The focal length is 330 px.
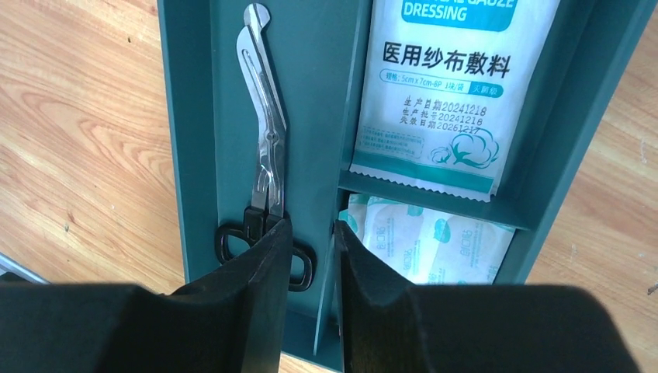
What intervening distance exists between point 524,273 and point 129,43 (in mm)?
212

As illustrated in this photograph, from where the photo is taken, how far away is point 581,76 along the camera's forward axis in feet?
0.356

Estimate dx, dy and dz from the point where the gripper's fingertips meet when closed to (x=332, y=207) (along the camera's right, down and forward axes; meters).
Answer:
(0.009, -0.009, 0.005)

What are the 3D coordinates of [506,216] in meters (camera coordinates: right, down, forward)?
(0.072, 0.013, 0.132)

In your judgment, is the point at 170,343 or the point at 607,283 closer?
the point at 170,343

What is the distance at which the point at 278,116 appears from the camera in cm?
15.4

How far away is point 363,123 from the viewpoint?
145 mm

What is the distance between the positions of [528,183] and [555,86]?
0.121 feet

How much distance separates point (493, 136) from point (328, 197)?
79 mm

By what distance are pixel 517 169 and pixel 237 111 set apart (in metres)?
0.128

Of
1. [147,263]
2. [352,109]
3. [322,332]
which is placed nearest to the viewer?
[352,109]

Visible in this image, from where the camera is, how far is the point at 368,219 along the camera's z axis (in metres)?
0.160

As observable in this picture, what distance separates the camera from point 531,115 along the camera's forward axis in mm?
126

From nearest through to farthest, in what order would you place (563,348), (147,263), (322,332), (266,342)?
(563,348)
(266,342)
(322,332)
(147,263)

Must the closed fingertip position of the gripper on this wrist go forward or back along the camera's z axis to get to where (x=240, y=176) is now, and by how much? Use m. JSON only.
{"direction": "forward", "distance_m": 0.029}

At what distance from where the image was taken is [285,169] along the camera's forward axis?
16.8 centimetres

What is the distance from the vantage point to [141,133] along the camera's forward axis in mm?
189

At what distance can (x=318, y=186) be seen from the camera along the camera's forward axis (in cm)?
16.7

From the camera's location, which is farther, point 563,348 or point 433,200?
point 433,200

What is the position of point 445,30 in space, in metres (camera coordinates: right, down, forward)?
(0.043, -0.056, 0.120)

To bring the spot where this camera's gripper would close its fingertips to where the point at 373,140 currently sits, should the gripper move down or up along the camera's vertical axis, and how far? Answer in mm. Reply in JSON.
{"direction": "up", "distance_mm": 39}

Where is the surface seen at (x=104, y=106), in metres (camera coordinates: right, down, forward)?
(-0.127, -0.045, 0.189)

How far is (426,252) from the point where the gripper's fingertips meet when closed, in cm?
5.6

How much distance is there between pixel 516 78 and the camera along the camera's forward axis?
0.398 ft

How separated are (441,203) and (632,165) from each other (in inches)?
2.80

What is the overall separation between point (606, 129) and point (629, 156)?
0.046 feet

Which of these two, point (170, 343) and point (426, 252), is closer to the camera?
point (170, 343)
